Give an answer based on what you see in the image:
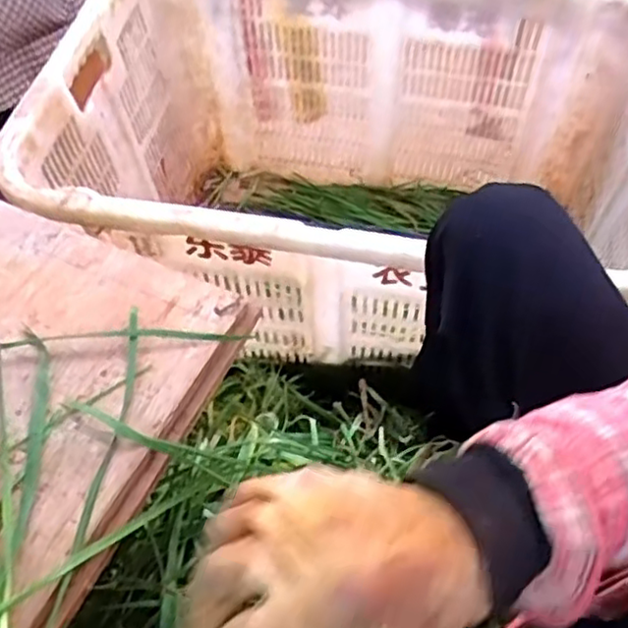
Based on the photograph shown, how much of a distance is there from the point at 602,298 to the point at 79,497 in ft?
1.28

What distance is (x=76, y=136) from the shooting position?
0.80m

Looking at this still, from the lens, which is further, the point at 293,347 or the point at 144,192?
the point at 144,192

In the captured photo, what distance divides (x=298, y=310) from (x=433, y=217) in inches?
15.51

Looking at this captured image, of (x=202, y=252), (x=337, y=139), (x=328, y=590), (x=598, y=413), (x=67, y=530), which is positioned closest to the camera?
(x=328, y=590)

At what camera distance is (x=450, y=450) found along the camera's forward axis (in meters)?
0.56

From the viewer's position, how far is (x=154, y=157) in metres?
0.99

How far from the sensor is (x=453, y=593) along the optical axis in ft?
0.82

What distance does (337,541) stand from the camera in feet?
0.80

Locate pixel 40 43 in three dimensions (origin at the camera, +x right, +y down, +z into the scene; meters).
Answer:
(-0.359, -0.354, 0.956)

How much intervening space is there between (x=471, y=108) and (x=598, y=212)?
244mm

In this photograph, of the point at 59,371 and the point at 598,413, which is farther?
the point at 59,371

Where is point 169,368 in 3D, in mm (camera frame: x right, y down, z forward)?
(-106, 40, 504)

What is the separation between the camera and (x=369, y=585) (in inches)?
9.10

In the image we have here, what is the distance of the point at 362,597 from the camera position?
23.0 centimetres

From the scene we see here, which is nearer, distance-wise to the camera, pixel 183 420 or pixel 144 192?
pixel 183 420

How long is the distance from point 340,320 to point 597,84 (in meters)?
0.48

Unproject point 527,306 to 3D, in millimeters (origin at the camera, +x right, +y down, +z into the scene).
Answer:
(157, -6, 490)

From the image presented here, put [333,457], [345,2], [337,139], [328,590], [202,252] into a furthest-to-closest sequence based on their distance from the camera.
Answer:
[337,139]
[345,2]
[202,252]
[333,457]
[328,590]

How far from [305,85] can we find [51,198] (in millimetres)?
480

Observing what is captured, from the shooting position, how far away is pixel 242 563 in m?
0.25

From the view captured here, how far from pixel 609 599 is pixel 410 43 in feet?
2.52

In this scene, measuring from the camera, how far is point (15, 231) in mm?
588
